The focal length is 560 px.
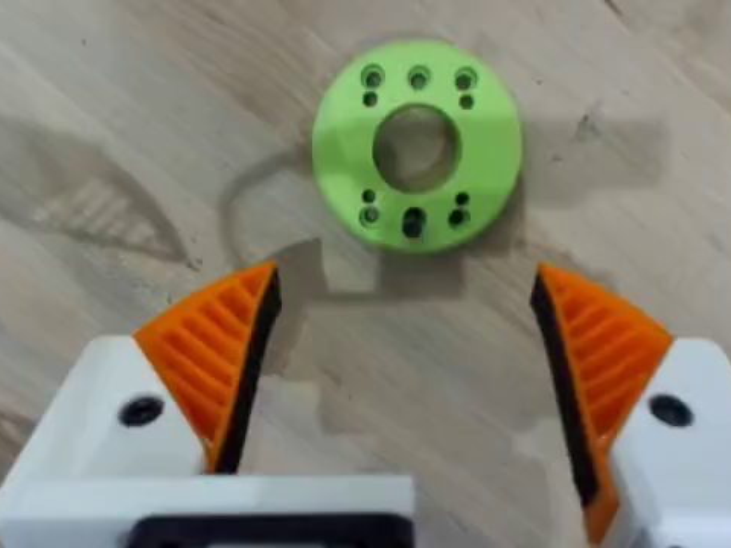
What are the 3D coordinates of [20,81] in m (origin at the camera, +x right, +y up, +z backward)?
(-0.150, 0.084, -0.249)

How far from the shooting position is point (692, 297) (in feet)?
0.82

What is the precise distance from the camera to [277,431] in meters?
0.27

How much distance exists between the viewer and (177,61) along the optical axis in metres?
0.24

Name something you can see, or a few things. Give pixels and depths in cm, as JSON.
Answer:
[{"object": "vegetable", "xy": [416, 145], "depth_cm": 24.4}]

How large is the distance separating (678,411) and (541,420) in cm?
12.4

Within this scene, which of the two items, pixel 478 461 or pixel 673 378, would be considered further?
pixel 478 461

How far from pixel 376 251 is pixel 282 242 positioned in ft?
0.14

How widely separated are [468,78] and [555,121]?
4.5cm

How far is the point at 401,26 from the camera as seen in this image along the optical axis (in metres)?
0.24

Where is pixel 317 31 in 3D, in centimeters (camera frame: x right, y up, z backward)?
(-2.0, 10.5, -24.0)

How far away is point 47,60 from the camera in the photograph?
0.811 feet

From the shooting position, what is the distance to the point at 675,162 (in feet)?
0.79

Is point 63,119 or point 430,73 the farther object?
point 63,119

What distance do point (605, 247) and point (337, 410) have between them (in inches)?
5.77

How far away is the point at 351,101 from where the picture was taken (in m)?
0.23

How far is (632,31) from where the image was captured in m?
0.23

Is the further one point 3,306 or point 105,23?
point 3,306
